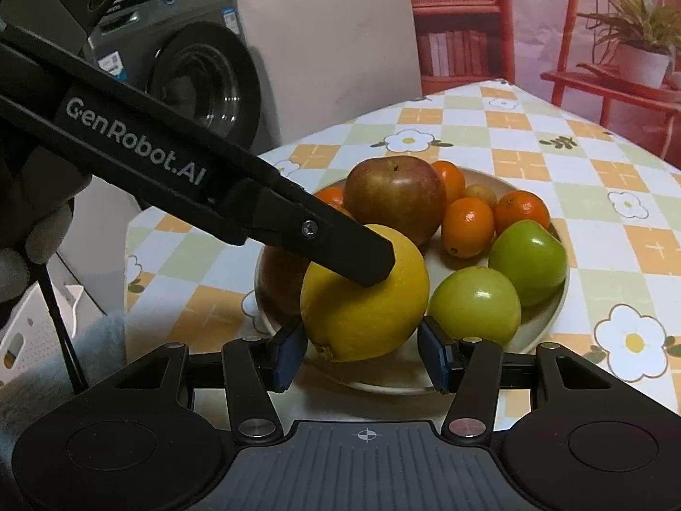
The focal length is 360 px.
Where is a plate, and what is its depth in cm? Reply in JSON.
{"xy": [399, 372], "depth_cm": 17.3}
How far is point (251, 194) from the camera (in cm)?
7.5
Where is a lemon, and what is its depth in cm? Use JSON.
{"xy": [351, 322], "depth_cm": 12.0}
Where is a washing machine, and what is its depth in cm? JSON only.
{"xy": [173, 39], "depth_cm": 75.9}
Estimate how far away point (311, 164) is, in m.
0.371
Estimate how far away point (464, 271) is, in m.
0.170
